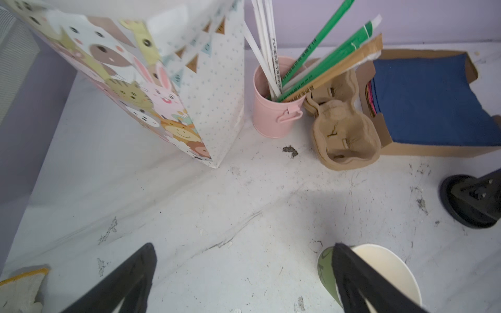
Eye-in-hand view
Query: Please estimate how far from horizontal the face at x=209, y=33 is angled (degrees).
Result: 71 deg
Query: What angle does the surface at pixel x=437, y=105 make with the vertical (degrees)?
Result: 90 deg
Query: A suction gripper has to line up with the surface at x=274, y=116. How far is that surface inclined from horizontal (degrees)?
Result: 90 deg
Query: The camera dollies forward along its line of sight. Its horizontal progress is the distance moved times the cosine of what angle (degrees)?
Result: 70 deg
